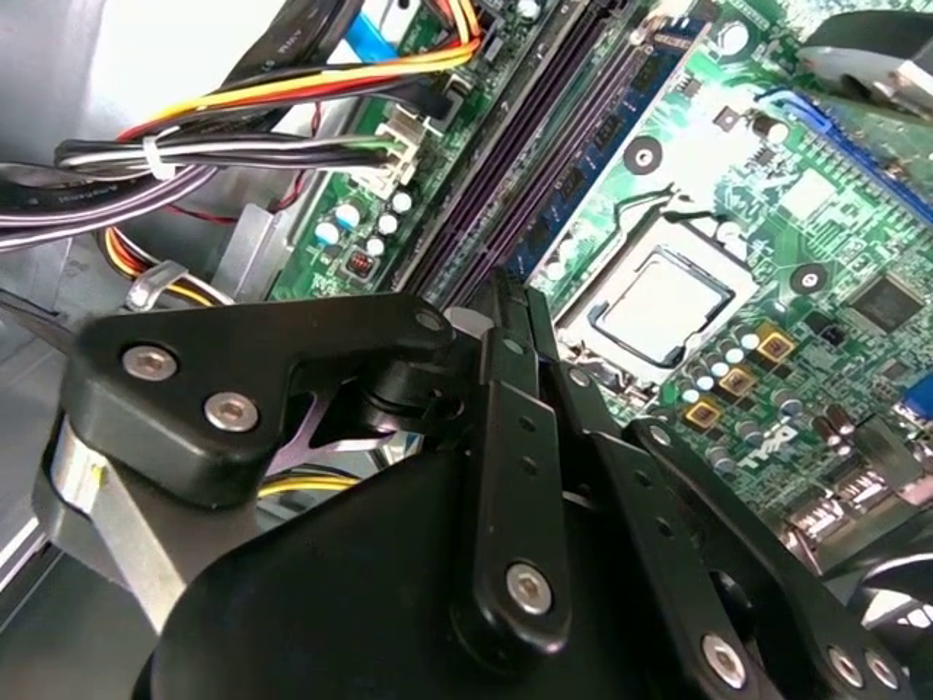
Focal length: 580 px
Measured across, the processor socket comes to 55 millimetres.
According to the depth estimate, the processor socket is 197 millimetres from the camera.
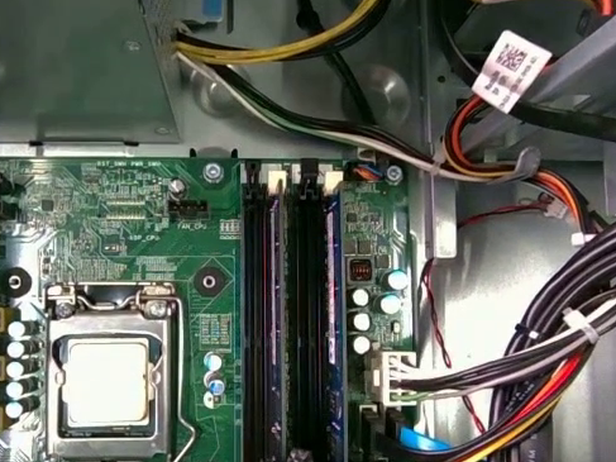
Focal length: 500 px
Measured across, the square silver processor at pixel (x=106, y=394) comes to 31 millimetres.
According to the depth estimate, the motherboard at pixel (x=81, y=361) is 187 millimetres from the camera.
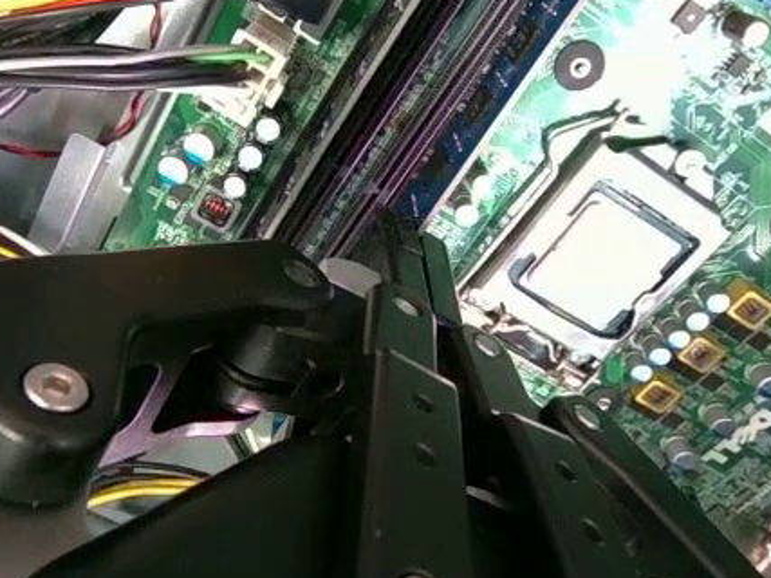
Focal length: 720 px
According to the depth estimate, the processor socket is 189 millimetres from the camera.
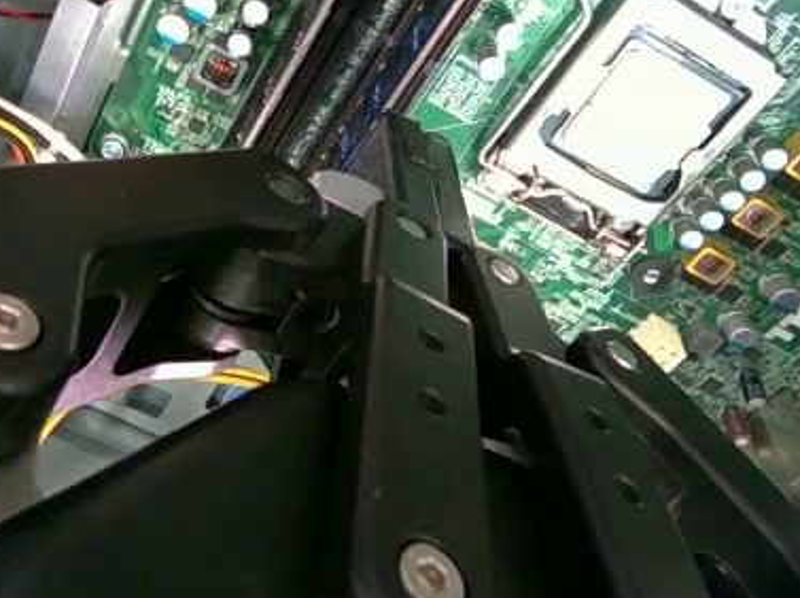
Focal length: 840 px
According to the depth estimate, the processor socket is 202 millimetres from the camera.
